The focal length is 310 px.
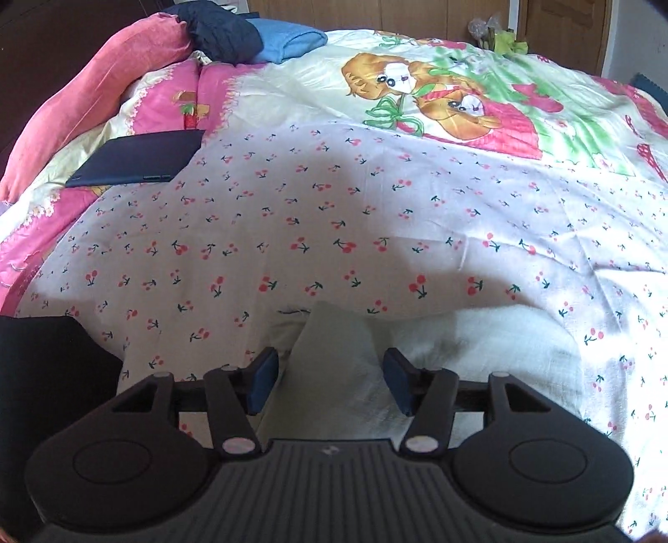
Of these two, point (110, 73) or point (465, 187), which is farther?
point (110, 73)

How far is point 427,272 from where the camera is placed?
22.2 cm

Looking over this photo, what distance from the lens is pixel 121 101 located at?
48.5cm

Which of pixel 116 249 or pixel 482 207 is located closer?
pixel 482 207

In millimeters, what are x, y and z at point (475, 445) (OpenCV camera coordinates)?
(30, 34, 53)

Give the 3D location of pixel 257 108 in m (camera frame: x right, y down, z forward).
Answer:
(-0.108, -0.253, 0.400)

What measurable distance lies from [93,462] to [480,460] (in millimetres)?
78

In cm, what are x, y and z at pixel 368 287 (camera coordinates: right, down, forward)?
(2.7, 0.5, 22.1)

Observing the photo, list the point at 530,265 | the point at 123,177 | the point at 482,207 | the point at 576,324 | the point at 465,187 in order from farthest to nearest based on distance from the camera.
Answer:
the point at 123,177
the point at 465,187
the point at 482,207
the point at 530,265
the point at 576,324

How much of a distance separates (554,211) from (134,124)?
2.280 feet

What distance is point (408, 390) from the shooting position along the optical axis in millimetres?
96

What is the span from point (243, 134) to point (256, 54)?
0.407 m

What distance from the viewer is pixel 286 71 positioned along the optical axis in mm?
559

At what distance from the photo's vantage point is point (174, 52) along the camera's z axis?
52.5cm

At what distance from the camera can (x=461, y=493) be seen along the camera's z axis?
43mm

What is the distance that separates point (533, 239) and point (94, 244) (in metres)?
0.447

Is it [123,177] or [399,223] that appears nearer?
[399,223]

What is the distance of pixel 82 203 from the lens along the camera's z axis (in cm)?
34.4

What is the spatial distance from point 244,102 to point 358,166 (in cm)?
25.1

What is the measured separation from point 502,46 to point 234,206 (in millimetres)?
1858

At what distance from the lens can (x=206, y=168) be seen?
0.347m

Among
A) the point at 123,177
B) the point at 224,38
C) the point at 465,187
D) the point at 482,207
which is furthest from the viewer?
the point at 224,38

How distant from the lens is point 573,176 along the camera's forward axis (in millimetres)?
298
